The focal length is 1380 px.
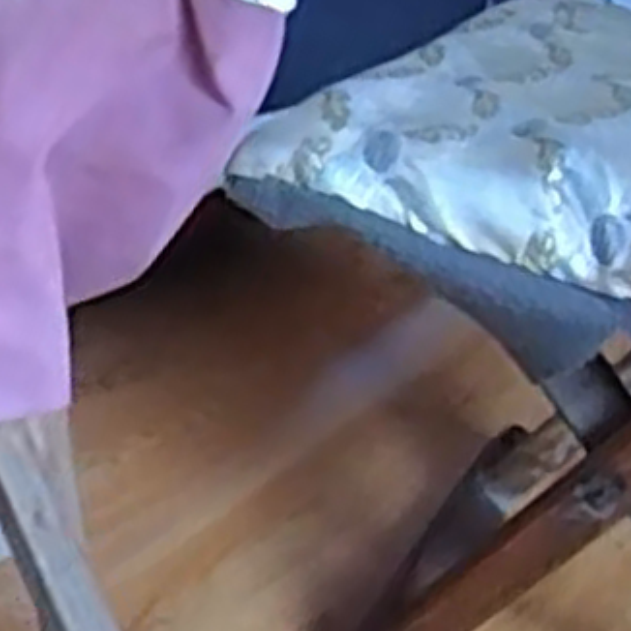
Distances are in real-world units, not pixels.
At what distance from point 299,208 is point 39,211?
9.3cm

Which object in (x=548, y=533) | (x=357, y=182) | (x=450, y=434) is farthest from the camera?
(x=450, y=434)

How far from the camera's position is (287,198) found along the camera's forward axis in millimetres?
525

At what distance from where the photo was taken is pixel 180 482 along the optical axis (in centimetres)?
90.5

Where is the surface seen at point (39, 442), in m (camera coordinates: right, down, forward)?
(-0.107, 0.050, 0.551)

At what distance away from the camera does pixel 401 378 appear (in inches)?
40.71

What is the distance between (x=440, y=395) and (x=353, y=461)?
0.112 meters

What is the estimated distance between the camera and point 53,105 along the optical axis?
497mm

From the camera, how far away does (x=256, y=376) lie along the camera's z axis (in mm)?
1088

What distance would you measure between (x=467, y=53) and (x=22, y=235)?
23.2 cm

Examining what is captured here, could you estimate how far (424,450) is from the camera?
93.3cm

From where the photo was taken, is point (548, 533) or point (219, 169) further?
point (548, 533)

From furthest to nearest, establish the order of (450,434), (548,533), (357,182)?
(450,434)
(548,533)
(357,182)

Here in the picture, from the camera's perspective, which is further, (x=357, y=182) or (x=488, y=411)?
(x=488, y=411)

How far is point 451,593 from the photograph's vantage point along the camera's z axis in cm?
64.5

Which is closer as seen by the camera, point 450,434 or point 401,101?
point 401,101

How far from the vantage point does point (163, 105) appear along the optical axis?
20.52 inches

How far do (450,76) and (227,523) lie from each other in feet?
1.202

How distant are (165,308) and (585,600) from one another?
0.591m

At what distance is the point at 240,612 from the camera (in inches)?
30.62

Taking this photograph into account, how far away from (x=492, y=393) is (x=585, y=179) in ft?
1.599

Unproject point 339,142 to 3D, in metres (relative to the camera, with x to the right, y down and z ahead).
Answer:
(0.010, -0.065, 0.528)

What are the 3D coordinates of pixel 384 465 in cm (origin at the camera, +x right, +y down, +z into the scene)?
(4.5, 9.9, 90.9)
